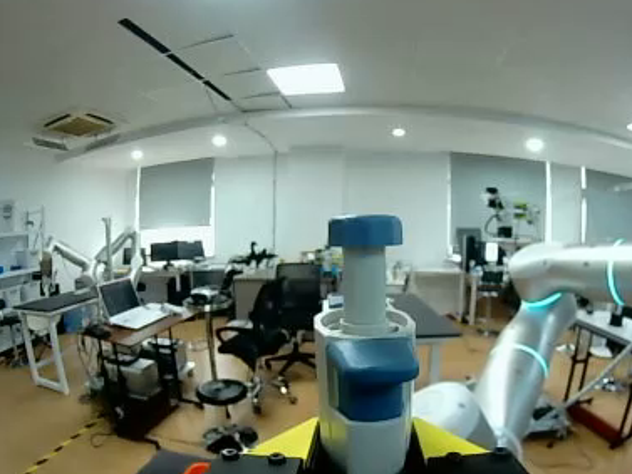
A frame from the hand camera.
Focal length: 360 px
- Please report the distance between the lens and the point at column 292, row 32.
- 7.1 ft
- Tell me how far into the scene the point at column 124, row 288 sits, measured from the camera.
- 7.1 ft
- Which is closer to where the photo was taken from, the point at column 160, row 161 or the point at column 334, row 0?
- the point at column 334, row 0
